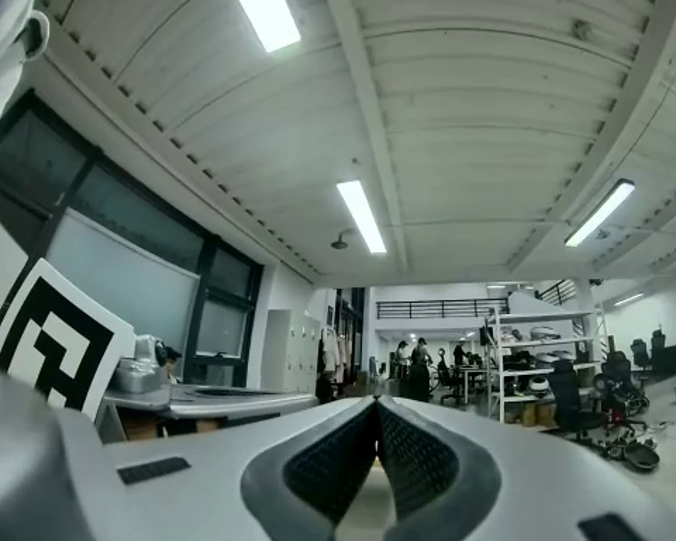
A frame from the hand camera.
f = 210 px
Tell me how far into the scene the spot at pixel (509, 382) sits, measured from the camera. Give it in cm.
220.5 cm.
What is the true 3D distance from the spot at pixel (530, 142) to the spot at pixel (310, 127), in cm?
It comes to 178.1 cm.
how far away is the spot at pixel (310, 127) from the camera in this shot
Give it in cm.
157.1 cm, roughly.
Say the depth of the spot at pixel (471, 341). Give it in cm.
Depth: 477.0 cm.
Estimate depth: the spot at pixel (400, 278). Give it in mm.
I'd estimate 3692 mm.
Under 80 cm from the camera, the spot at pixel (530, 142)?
No
